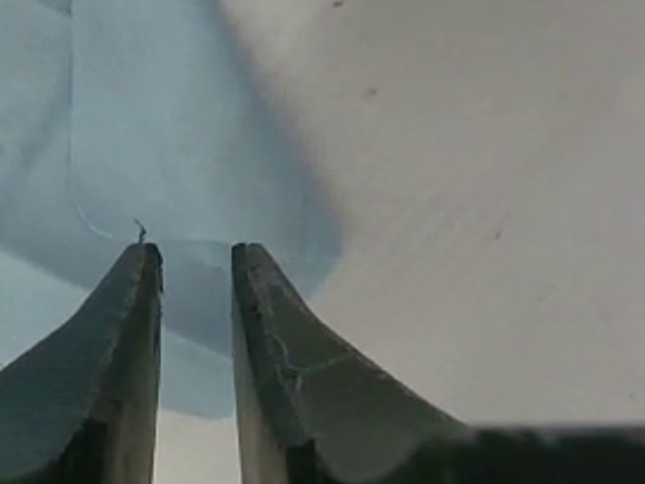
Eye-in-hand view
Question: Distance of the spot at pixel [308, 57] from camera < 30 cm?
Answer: Yep.

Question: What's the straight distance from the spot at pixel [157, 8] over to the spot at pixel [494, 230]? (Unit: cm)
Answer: 9.2 cm.

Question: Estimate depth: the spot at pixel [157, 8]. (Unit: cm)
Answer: 17.9 cm.

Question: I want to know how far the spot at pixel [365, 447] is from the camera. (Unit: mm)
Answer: 75 mm.

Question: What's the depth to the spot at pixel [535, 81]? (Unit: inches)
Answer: 8.0 in.

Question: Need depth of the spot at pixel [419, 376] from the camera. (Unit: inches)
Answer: 9.0 in.

